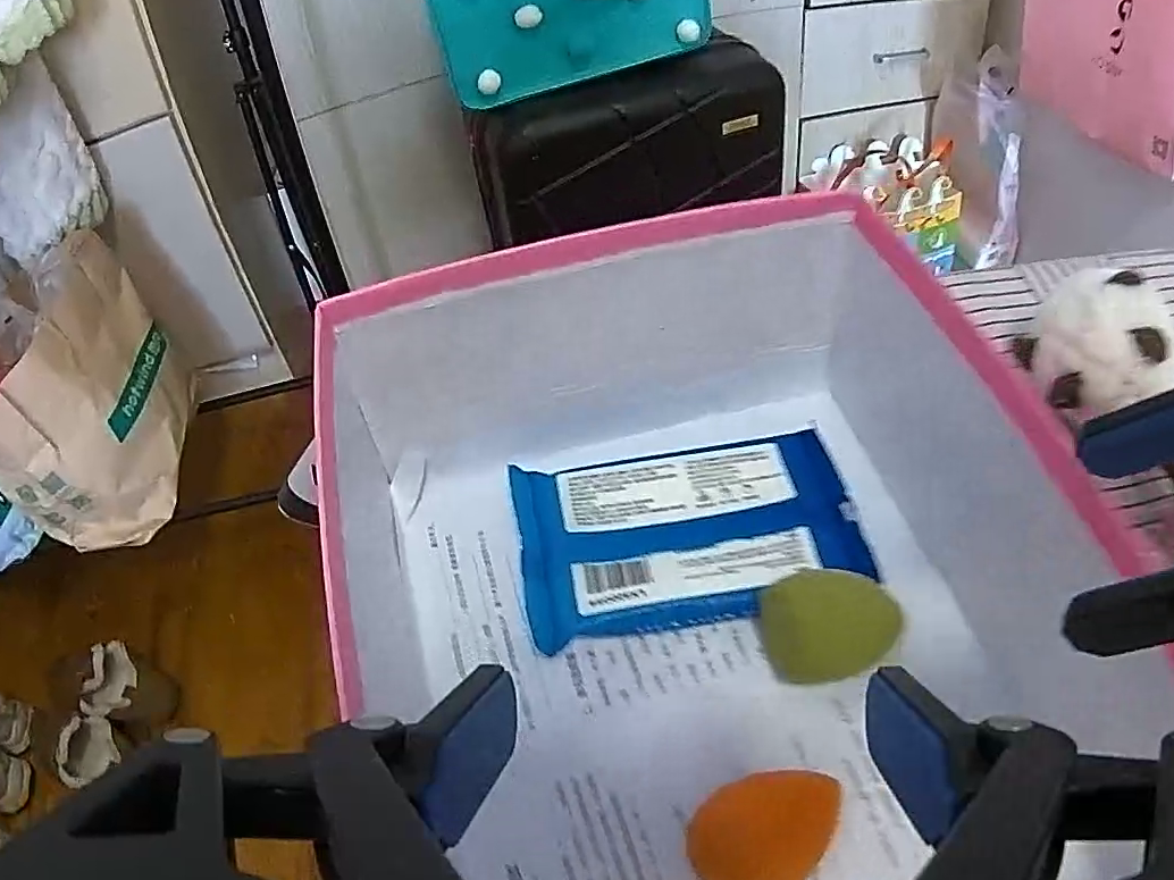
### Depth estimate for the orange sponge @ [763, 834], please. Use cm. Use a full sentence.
The camera is separated from the orange sponge @ [763, 834] by 24.3 cm.

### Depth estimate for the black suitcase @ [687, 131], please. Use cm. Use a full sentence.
The camera is separated from the black suitcase @ [687, 131] by 84.3 cm.

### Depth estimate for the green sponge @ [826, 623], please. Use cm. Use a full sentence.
The camera is separated from the green sponge @ [826, 623] by 26.4 cm.

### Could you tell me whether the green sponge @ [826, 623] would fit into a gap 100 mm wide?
Yes

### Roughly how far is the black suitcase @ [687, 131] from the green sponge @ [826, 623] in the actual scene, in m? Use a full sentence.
The estimated distance from the green sponge @ [826, 623] to the black suitcase @ [687, 131] is 0.717 m.

